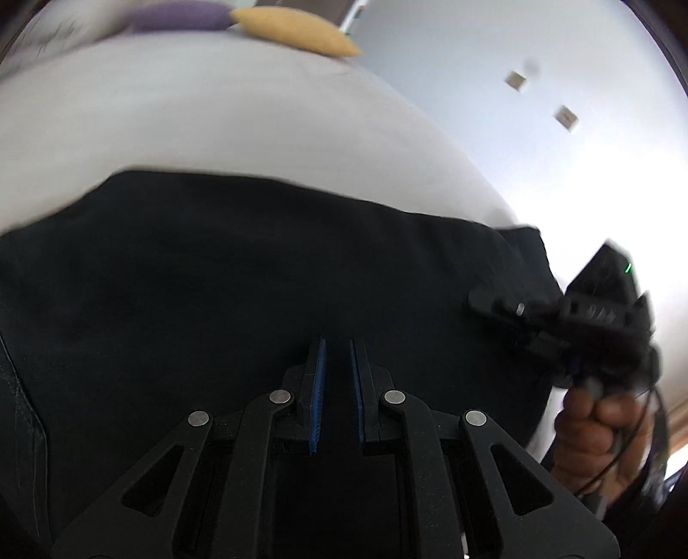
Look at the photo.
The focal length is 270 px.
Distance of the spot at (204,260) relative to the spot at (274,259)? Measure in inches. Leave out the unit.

1.5

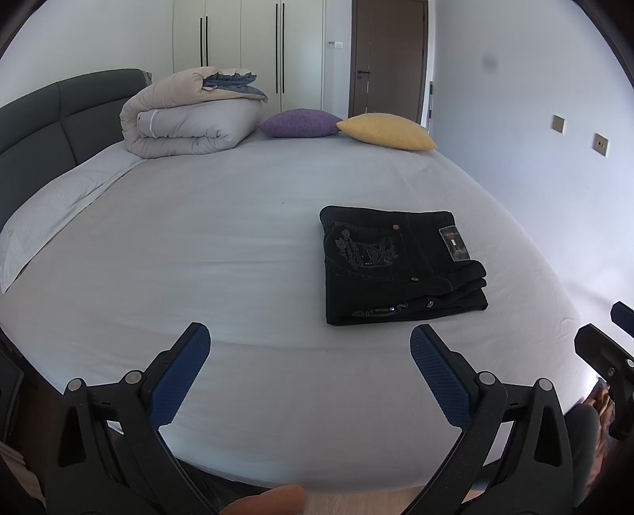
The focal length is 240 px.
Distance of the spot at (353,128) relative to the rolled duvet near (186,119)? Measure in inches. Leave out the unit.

33.2

